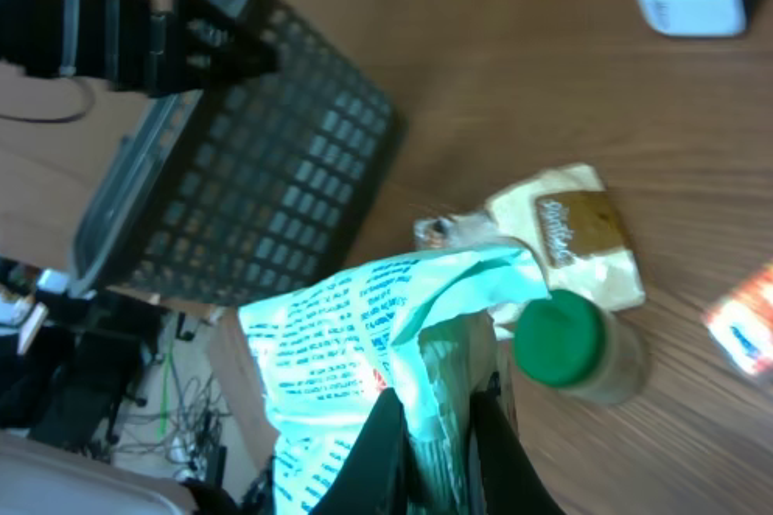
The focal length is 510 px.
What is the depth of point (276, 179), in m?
0.623
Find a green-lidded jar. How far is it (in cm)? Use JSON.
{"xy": [577, 350], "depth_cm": 32.5}
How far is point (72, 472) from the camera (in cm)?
36.7
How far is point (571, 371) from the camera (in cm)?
32.3
